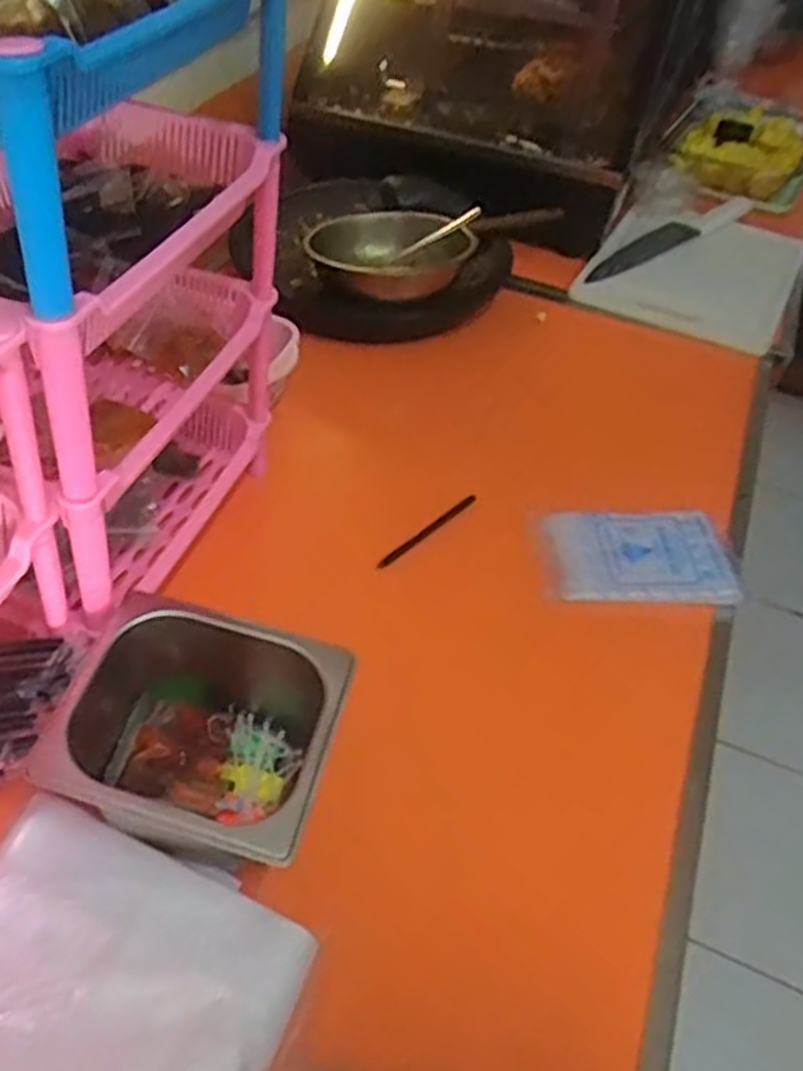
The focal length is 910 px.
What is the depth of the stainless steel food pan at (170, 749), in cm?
62.4
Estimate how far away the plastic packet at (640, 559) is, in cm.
83.7
